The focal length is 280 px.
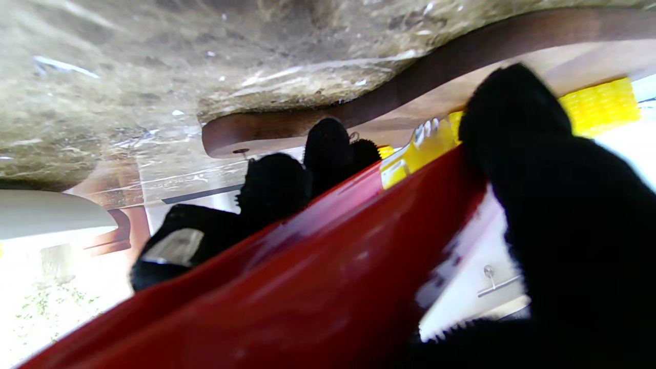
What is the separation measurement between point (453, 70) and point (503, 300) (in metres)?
0.765

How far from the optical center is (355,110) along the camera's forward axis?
0.519 ft

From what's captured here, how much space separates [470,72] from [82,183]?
26.5 cm

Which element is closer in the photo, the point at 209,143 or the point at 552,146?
the point at 552,146

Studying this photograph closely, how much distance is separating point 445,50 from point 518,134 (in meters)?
0.063

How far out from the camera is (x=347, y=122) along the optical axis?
16.2cm

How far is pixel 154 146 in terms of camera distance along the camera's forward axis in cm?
16.0

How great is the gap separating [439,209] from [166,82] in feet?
0.317

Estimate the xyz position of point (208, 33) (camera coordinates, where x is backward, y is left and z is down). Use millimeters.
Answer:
(-76, 30, -41)

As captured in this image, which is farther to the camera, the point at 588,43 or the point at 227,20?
the point at 588,43

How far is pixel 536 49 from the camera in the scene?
4.11 inches

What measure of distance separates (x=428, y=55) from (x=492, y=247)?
29.21 inches

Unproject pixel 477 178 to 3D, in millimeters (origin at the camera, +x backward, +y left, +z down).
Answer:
(-83, -47, -2)

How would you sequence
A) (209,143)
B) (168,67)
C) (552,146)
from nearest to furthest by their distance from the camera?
1. (552,146)
2. (168,67)
3. (209,143)

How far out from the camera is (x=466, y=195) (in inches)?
3.19

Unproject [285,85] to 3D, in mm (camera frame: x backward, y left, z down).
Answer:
(-120, 15, -42)

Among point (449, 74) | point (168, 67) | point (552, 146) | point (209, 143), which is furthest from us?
point (209, 143)

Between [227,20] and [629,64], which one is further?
[629,64]

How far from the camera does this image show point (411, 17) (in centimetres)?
9.1

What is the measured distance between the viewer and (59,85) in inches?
3.27

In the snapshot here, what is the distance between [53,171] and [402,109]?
0.674 feet

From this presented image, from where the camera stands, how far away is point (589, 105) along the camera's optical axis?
0.210m

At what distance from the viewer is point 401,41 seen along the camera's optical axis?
4.10 inches
